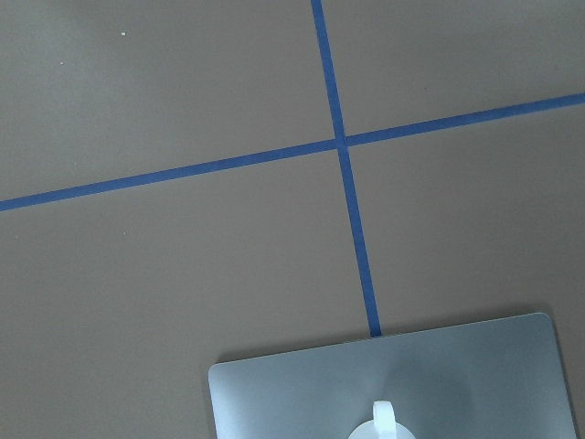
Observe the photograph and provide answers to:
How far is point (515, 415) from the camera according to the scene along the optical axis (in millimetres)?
362

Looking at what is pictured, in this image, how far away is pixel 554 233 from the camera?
37.8cm

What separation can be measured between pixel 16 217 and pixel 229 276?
22.3cm

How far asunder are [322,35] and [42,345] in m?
0.40

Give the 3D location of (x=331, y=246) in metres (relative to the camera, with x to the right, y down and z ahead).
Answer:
(0.036, 0.023, 0.395)

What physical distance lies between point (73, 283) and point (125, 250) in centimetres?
6.1

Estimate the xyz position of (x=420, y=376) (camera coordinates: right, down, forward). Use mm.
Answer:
(111, 135, 373)

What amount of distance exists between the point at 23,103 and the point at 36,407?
30.0 centimetres

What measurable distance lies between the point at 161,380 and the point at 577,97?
463 mm

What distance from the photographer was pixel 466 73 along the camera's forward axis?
1.298ft

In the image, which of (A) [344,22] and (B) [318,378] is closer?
(B) [318,378]

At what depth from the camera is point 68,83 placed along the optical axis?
0.43 m

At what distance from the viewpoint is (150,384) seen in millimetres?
398

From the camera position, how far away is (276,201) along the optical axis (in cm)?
40.2

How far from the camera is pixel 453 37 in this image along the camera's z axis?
0.40 metres

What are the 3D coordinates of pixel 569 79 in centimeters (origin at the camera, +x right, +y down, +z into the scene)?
(25.3, -13.1, 38.7)

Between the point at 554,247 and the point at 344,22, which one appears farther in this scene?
the point at 344,22

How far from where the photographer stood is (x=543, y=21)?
15.46 inches

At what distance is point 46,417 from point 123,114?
0.30m

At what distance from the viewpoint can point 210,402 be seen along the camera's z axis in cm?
39.2
